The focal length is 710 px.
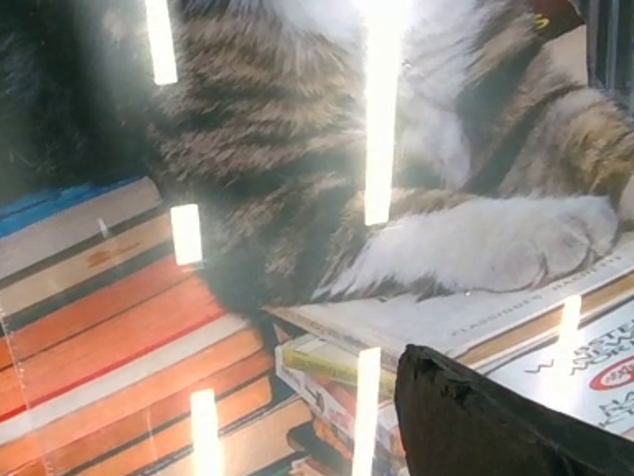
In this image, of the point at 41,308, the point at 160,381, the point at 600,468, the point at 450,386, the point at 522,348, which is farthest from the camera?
the point at 522,348

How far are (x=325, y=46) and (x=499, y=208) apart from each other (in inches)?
2.80

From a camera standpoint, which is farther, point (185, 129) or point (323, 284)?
point (323, 284)

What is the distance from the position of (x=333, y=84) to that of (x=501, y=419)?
9.4 centimetres

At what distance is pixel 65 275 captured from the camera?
0.17m

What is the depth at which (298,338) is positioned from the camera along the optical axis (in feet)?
0.66

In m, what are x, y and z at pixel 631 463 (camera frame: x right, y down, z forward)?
(0.035, 0.026, 0.087)

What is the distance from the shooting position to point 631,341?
252 millimetres

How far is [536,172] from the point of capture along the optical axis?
20.4 cm

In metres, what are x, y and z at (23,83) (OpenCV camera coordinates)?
(-0.062, -0.033, 0.144)

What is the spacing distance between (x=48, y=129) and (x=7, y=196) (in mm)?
19

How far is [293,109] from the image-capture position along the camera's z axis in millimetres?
170

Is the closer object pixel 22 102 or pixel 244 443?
pixel 22 102

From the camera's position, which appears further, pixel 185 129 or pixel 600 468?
pixel 185 129

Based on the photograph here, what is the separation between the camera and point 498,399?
4.33 inches

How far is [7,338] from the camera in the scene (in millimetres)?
168

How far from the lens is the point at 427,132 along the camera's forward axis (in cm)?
18.6

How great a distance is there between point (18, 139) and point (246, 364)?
0.09m

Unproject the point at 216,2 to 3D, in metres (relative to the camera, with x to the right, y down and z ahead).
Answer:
(-0.022, -0.050, 0.152)

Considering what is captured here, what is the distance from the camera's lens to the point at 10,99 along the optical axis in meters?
0.14

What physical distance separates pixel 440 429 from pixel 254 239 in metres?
0.07

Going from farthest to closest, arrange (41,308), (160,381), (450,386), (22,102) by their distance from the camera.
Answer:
1. (160,381)
2. (41,308)
3. (22,102)
4. (450,386)

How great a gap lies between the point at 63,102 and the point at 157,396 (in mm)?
86
